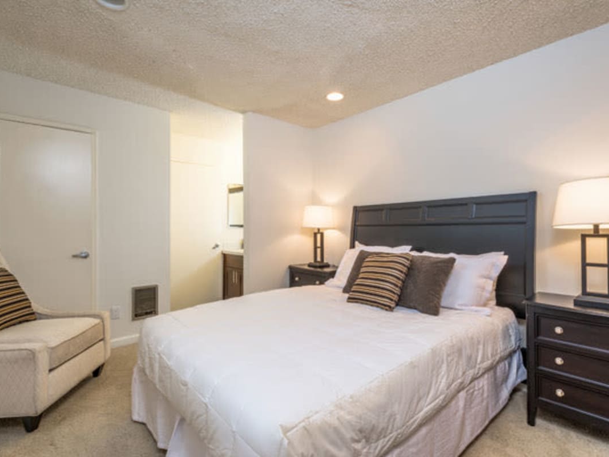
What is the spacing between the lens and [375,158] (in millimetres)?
3412

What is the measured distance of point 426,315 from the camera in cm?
201

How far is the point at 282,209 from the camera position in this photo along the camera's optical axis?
152 inches

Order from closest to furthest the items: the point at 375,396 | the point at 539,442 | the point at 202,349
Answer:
the point at 375,396 → the point at 202,349 → the point at 539,442

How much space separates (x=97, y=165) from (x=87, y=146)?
0.19 meters

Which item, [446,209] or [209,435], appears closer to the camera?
[209,435]

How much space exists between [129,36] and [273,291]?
2107 millimetres

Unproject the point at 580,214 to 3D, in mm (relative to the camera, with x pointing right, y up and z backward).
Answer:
(1578, 80, -1792)

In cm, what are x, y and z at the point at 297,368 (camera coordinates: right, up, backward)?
(-3, -54, -123)

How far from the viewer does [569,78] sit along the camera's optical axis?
216cm

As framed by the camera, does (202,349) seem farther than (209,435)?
Yes

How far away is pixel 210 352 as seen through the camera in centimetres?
141

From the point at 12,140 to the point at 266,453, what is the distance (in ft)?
10.8

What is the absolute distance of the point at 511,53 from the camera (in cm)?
234

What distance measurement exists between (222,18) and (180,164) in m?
2.93

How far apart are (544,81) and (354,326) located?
7.28ft

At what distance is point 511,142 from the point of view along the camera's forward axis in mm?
2430

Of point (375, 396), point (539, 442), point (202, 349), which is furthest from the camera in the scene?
point (539, 442)

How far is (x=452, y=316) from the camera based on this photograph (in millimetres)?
1969

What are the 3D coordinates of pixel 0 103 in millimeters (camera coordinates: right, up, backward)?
(-2527, 1039, -2732)

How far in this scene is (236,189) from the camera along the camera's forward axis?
197 inches

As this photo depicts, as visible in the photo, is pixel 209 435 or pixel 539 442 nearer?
pixel 209 435

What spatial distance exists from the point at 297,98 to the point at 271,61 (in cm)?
74
